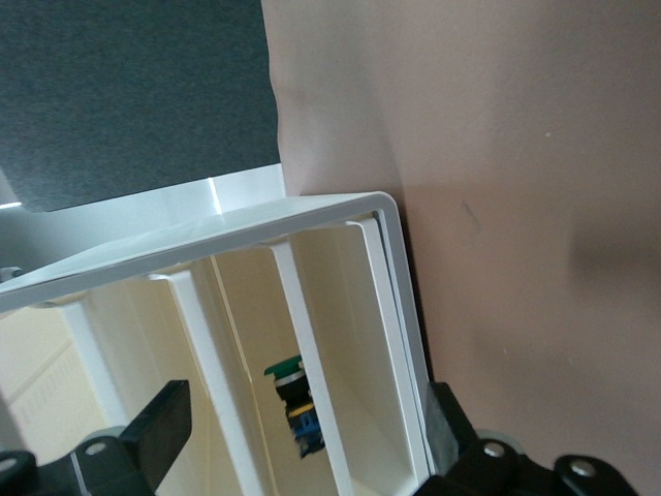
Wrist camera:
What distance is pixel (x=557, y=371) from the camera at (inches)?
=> 7.2
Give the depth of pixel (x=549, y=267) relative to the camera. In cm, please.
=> 17.1
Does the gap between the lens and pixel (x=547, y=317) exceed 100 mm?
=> yes
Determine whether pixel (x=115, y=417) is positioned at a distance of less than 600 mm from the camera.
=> yes
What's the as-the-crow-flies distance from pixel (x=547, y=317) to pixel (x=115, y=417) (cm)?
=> 25.9
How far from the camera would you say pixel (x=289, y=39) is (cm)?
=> 45.5
